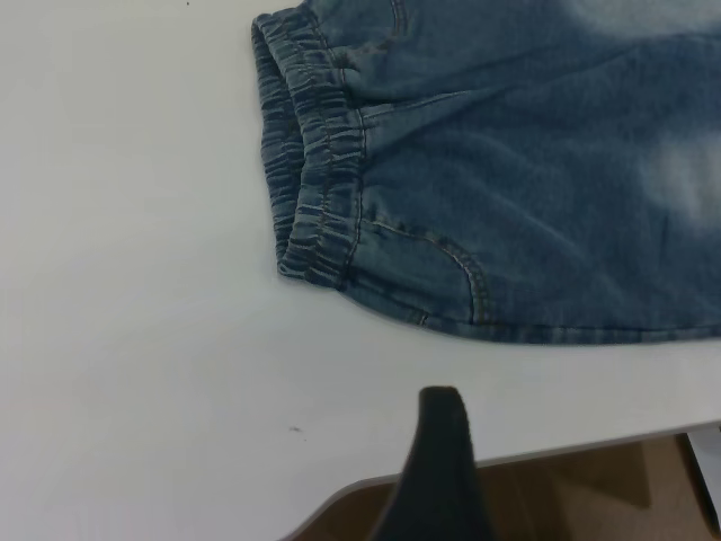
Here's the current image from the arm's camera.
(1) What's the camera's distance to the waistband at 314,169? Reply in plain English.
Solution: Relative to the camera, the waistband at 314,169 sits at a depth of 18.3 in.
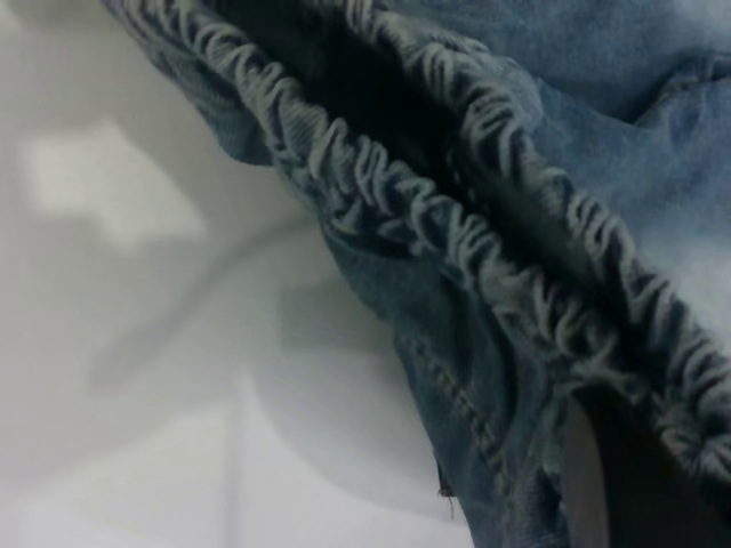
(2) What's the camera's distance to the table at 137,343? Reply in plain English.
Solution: Relative to the camera, the table at 137,343 sits at a depth of 8.1 in.
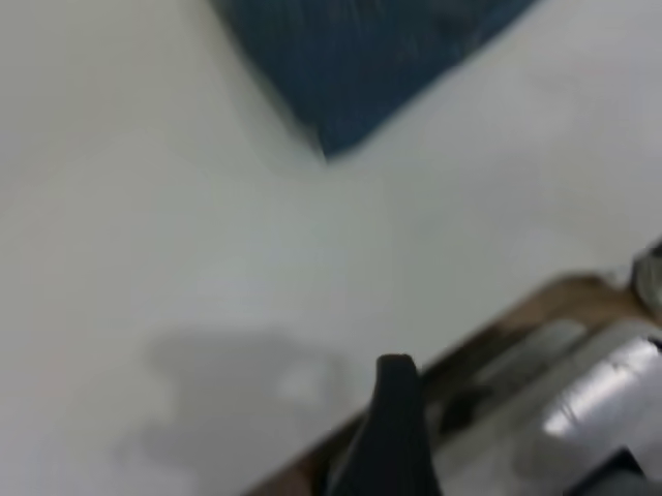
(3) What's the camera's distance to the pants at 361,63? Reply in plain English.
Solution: Relative to the camera, the pants at 361,63 sits at a depth of 17.3 in.
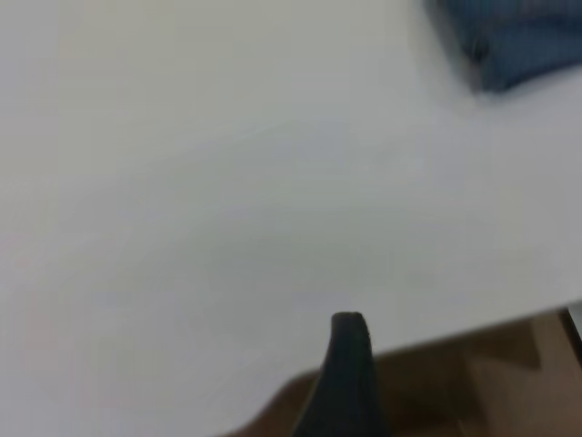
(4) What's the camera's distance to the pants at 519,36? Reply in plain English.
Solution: Relative to the camera, the pants at 519,36 sits at a depth of 18.2 in.
